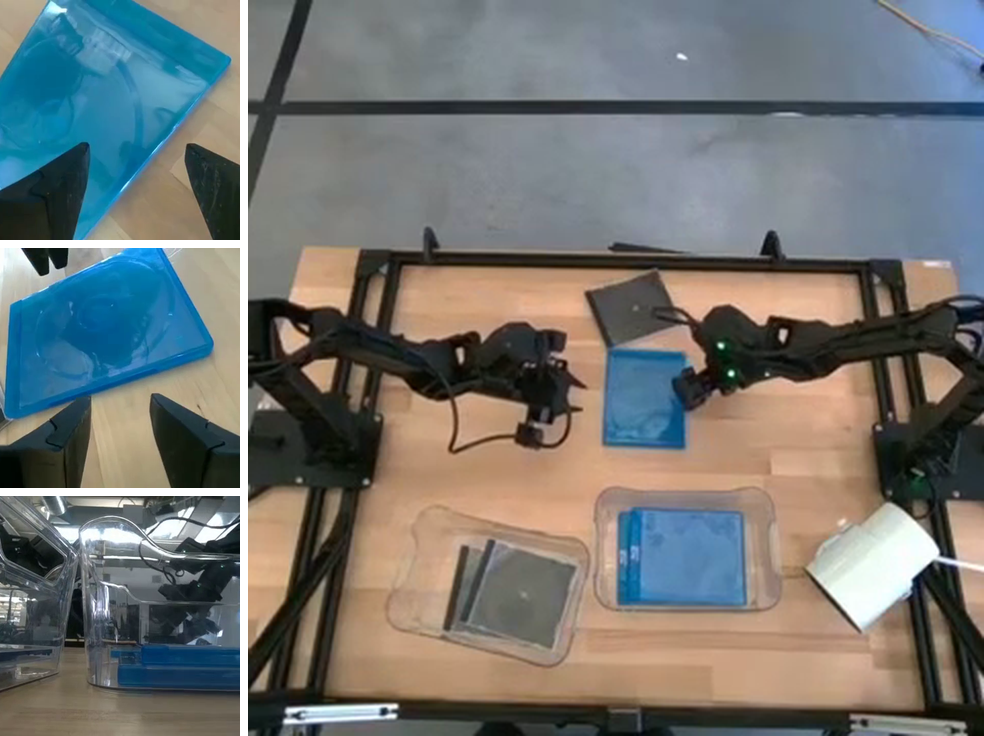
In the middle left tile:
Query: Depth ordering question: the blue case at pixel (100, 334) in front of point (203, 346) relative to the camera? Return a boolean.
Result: False
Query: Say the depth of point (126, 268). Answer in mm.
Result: 221 mm
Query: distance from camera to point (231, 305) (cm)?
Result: 16.9 cm
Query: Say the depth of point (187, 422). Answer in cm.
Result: 7.7 cm
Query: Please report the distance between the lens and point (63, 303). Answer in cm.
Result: 22.6 cm
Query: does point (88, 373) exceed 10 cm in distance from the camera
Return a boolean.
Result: True
